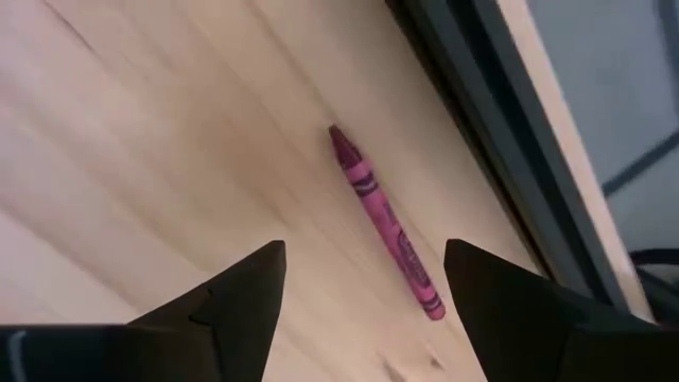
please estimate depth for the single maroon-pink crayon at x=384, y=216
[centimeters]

about 11.2 cm

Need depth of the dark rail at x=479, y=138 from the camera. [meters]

about 0.122 m

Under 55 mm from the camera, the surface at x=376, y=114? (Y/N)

N

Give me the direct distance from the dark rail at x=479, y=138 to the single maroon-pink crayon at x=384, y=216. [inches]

about 1.8 in

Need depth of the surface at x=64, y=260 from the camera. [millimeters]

about 115 mm

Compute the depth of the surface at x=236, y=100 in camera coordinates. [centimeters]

about 11.0 cm

